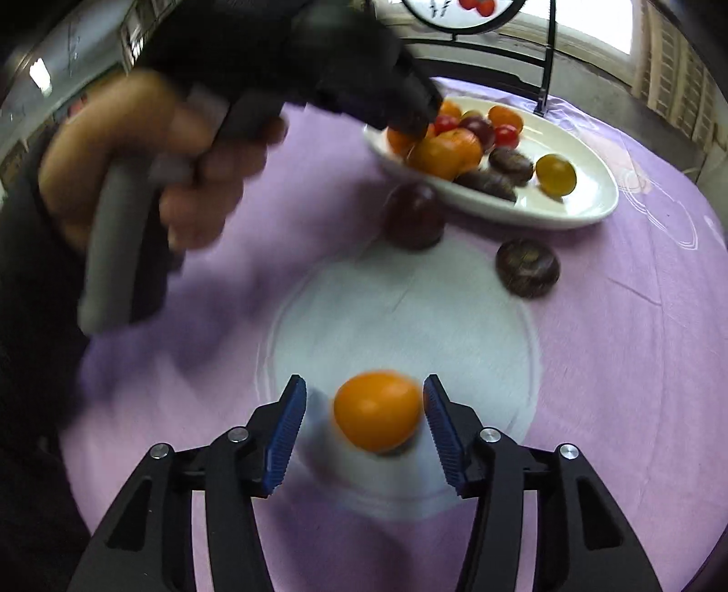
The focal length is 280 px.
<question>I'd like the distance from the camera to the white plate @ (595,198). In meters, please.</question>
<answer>0.178 meters</answer>
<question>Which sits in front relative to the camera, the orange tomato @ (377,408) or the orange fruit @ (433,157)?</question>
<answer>The orange tomato</answer>
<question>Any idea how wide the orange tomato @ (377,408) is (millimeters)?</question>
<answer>37 millimeters</answer>
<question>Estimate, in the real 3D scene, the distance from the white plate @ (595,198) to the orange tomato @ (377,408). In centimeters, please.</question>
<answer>26.1 centimeters</answer>
